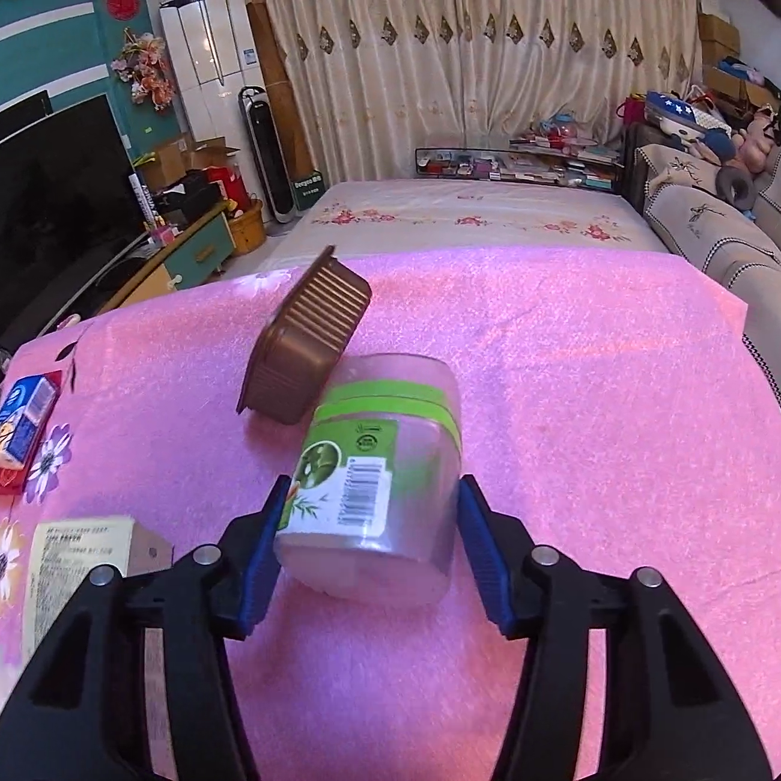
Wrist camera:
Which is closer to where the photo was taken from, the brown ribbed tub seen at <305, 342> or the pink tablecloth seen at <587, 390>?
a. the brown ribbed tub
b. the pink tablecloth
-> a
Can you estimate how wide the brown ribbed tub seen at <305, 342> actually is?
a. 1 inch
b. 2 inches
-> a
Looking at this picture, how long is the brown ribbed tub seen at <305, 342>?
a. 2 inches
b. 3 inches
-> b
